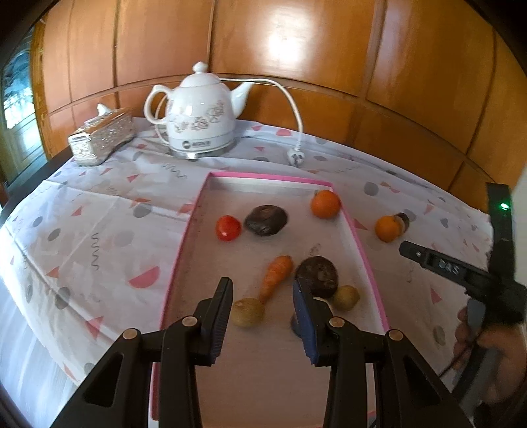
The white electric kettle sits 31.1cm from the camera.
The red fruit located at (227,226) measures 2.8cm across.
